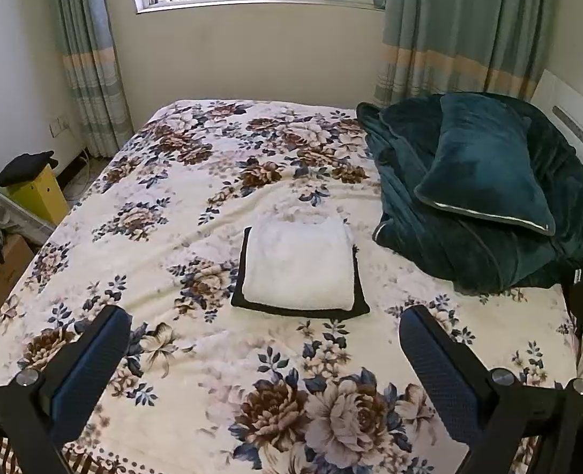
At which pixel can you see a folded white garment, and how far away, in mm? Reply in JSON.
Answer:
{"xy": [299, 264], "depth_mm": 748}

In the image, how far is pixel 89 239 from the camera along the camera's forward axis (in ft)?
2.834

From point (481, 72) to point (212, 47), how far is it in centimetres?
142.0

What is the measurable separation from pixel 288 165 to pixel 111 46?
1.336m

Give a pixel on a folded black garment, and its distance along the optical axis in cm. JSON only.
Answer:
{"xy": [359, 301], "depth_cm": 77.0}

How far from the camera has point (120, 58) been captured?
1.554m

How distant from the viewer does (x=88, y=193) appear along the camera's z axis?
1042 mm

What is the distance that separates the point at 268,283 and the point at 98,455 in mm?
532

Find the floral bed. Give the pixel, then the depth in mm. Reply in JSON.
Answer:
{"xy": [206, 189], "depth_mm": 1025}

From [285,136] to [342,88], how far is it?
601mm

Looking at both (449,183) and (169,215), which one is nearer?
(449,183)

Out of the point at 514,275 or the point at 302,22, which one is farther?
the point at 302,22

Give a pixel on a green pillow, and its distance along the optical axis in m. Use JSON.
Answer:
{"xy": [482, 168], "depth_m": 0.762}

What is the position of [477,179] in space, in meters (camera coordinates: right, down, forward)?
(0.491, -0.139, 0.750)

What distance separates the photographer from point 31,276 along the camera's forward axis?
2.520 feet

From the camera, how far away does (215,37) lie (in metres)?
1.460

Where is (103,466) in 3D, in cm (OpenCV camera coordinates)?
(-34.8, 46.4, 44.5)

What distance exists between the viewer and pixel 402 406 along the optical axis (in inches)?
23.67

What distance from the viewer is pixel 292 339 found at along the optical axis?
704mm

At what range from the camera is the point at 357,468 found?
0.505 meters

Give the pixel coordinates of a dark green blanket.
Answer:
[572,232]

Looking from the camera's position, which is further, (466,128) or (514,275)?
(466,128)
